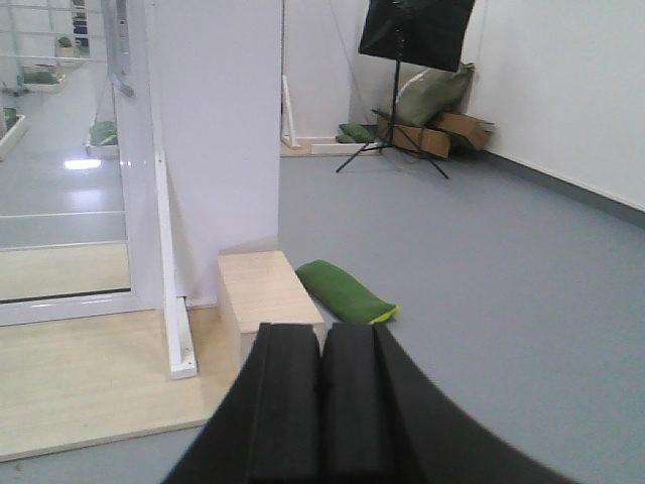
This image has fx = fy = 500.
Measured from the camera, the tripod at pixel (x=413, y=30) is 3.7 metres away.
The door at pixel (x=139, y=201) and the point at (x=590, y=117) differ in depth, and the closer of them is the door at pixel (x=139, y=201).
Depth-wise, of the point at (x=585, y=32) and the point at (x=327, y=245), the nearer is the point at (x=327, y=245).
